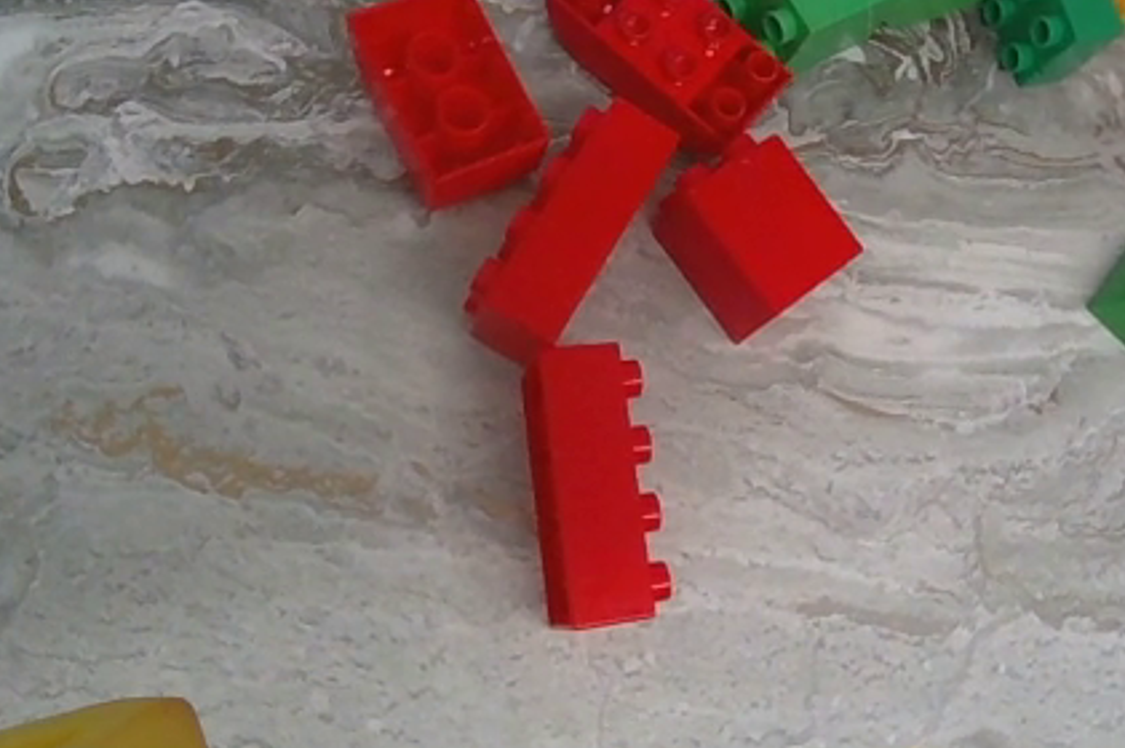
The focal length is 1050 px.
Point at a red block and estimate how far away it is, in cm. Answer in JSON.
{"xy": [463, 121], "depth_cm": 25.8}
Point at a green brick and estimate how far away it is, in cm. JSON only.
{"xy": [1051, 12], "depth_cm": 31.3}
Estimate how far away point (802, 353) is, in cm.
29.3
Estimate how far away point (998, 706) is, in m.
0.29
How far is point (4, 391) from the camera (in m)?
0.23
